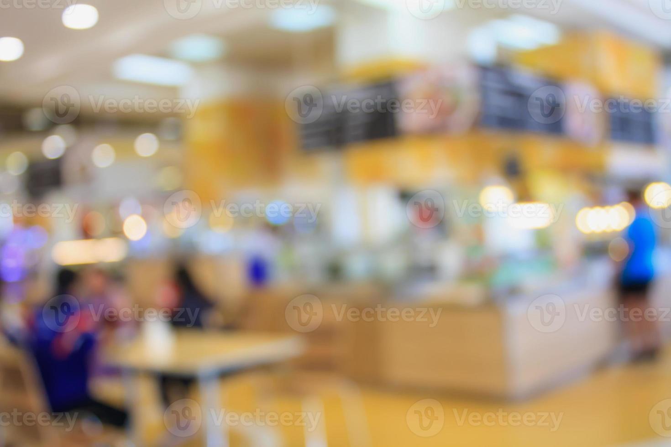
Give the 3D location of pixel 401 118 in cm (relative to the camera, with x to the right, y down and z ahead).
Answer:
(56, -88, 555)

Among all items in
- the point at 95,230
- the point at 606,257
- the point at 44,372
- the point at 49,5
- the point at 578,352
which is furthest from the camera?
the point at 95,230

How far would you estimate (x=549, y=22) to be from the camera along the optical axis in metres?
6.56

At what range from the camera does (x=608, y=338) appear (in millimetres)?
6043

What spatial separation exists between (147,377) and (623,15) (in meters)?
5.87

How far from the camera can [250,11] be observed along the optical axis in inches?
189

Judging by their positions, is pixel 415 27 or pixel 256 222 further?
pixel 256 222

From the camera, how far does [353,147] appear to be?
6.07 meters

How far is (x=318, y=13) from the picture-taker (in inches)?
253

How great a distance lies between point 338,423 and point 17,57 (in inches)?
121

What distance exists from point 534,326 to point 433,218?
7.08ft

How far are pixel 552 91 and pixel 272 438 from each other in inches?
162

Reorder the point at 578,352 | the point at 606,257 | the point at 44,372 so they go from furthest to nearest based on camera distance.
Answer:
the point at 606,257, the point at 578,352, the point at 44,372

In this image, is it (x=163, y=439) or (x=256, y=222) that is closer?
(x=163, y=439)

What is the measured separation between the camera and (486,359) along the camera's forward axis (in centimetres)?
493

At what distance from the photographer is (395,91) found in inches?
221

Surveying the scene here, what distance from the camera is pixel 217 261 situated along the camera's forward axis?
7.88 m

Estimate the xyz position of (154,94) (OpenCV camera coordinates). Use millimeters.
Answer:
(-2402, -1707, 8773)

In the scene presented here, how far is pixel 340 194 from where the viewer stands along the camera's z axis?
752 cm

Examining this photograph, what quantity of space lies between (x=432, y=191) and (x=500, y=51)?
210 centimetres

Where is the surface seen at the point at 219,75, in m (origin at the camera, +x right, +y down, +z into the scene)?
(-1.43, -1.82, 8.14)

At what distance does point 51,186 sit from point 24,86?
4.22 metres
